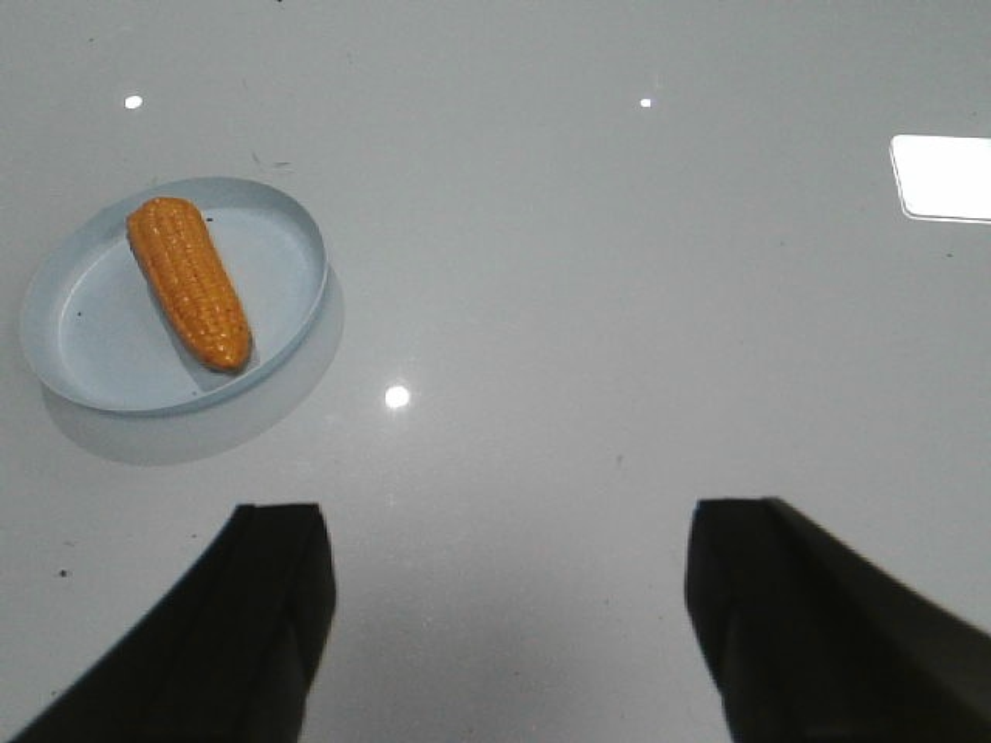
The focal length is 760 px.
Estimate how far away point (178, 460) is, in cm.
41.7
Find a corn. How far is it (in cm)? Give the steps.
Pixel: (188, 279)
Edge pixels: (158, 302), (226, 271)
Size in pixels = sqrt((226 - 158)**2 + (302 - 271)**2) = 75 px
Actual size ~ 4.1 cm
Depth = focal length * actual size / size in pixels = 760 * 4.1 / 75 = 41.5 cm
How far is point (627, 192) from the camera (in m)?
0.512
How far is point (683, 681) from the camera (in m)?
0.337
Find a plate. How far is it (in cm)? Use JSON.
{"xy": [287, 249], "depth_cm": 50.3}
